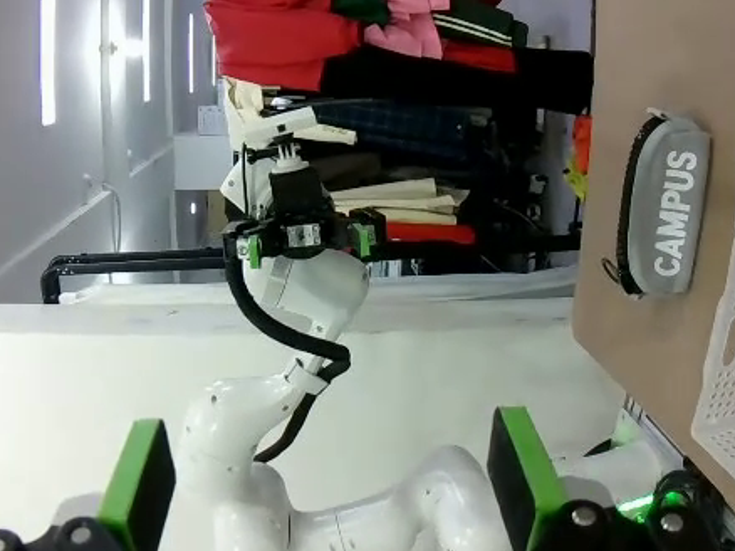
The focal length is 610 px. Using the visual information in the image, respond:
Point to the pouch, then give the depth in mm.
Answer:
(667, 207), 646 mm

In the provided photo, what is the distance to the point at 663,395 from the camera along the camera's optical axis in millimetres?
724

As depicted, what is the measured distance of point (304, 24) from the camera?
1.577 metres

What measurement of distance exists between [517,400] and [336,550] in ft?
4.524

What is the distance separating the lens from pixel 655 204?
645 mm

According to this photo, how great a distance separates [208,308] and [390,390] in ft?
2.254

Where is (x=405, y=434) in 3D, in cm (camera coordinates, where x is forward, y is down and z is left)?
(206.9, 54.9, -13.5)

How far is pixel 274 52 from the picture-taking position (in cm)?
164.4

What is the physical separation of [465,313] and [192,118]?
4.669 m

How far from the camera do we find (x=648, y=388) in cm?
75.8

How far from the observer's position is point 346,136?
174.8cm

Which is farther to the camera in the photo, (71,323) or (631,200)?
(71,323)

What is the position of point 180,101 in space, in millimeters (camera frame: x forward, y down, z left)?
(5678, -1718, 1839)

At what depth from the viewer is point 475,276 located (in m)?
2.468

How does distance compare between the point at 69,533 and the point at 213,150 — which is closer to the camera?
the point at 69,533

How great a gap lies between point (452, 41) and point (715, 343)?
1390 millimetres

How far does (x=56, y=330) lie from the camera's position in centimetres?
180.3
